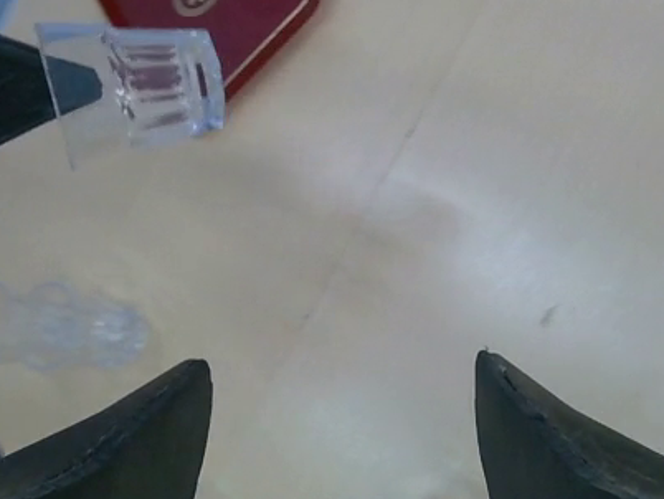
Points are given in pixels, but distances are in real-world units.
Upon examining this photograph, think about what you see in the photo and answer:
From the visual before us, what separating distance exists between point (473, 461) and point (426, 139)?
20.1cm

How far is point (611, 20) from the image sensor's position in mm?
375

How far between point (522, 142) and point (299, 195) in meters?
0.159

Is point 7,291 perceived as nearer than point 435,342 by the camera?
No

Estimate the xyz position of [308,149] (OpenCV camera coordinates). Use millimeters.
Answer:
(-16, -70, 469)

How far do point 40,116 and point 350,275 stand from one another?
0.667 ft

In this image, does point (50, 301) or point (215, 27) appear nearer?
point (215, 27)

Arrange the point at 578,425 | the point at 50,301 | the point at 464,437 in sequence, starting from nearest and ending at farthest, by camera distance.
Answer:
the point at 578,425 < the point at 464,437 < the point at 50,301

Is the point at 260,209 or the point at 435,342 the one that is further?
the point at 260,209

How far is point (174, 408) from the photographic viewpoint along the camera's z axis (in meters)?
0.119

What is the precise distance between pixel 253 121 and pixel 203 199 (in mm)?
71

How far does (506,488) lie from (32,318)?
565mm

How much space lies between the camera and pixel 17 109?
31.0cm

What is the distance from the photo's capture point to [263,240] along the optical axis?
0.473m

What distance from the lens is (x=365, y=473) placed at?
39.3 centimetres

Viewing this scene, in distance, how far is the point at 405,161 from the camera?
0.426 metres

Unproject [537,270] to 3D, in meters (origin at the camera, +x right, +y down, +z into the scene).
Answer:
(0.117, 0.012, 0.365)

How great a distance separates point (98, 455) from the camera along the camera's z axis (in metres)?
0.089

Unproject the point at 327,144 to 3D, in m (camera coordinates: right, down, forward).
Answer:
(-0.002, -0.073, 0.462)

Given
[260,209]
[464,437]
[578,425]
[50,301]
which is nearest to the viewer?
[578,425]

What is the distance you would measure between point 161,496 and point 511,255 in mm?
299

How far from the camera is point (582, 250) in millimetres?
354

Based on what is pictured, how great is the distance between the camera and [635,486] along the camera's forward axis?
7.0 cm
